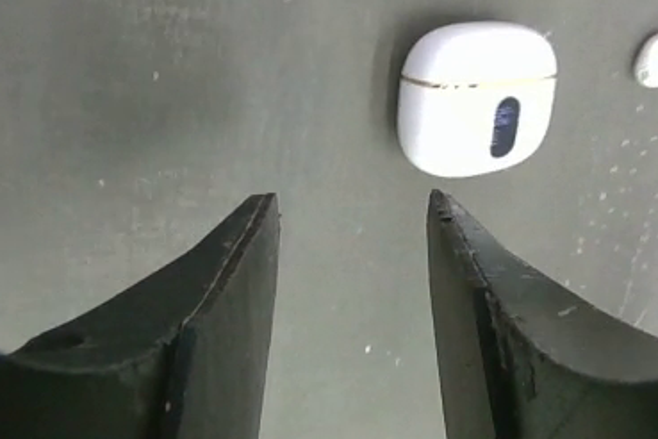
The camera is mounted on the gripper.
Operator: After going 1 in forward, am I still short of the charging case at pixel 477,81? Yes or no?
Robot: Yes.
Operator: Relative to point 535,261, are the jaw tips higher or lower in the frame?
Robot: Higher.
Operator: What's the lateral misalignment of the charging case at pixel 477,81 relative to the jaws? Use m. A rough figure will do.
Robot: 0.03 m to the right.
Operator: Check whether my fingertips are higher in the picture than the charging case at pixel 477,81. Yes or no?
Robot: No.
